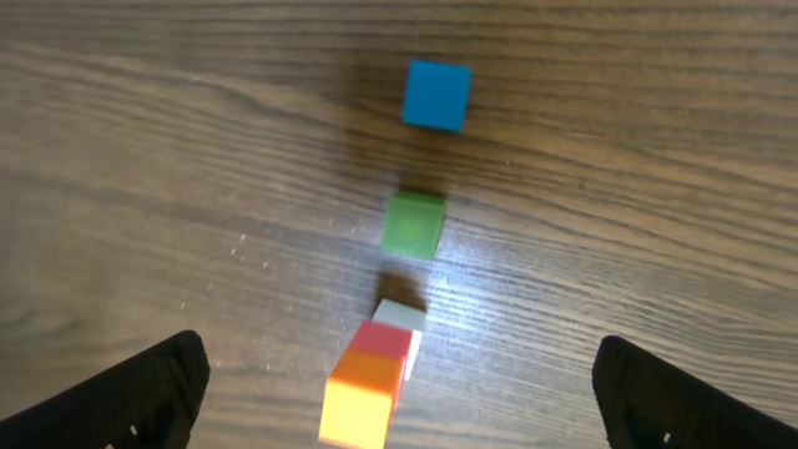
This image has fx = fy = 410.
<question>In the wrist view, how should the gripper be shifted to sit in line with the orange cube at [364, 381] (cm)?</question>
<answer>1.3 left, then 5.2 down</answer>
<question>left/right + up/down from the tool axis to the small blue cube at [439, 81]
(Unit: cm)</question>
<answer>1.6 right, then 4.7 up</answer>
<question>Sideways, where's the green cube at [417, 211] compared to the fingertips (cm)?</question>
<answer>0.7 right</answer>
